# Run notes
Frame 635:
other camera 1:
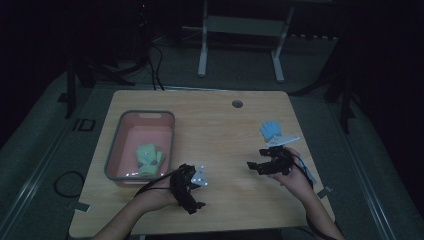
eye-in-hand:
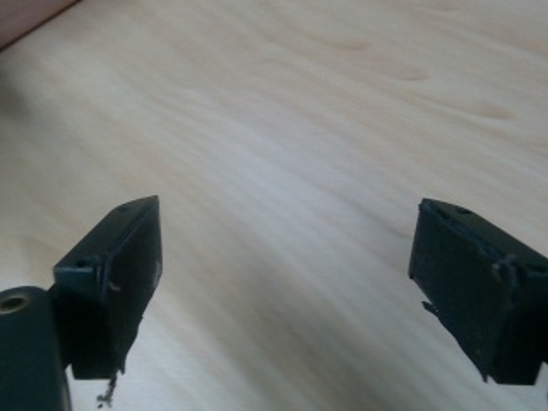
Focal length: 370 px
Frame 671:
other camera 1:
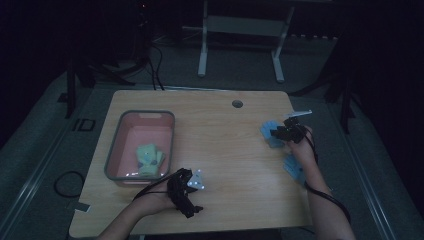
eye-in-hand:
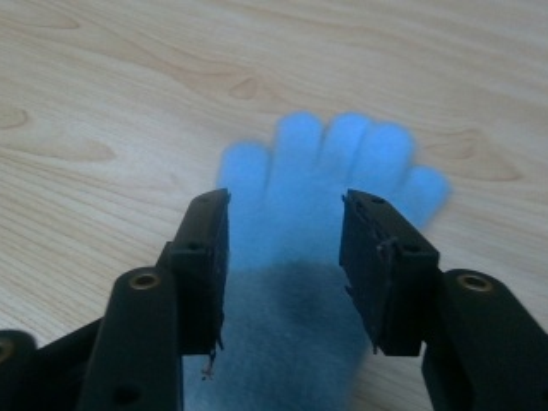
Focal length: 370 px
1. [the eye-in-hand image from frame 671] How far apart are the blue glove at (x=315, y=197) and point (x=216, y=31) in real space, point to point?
11 cm.
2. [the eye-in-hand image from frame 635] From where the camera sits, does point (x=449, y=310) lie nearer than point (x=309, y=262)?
Yes.
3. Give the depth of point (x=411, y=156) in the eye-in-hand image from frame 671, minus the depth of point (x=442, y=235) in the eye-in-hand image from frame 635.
7 cm.
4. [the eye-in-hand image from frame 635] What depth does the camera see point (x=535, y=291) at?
7 cm.
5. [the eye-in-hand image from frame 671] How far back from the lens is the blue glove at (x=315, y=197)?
14 cm.
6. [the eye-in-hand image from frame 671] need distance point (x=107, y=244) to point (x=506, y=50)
20 cm.
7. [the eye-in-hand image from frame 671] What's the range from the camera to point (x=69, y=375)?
6 cm.
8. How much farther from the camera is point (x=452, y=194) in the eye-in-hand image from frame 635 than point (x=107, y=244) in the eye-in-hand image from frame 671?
4 cm.
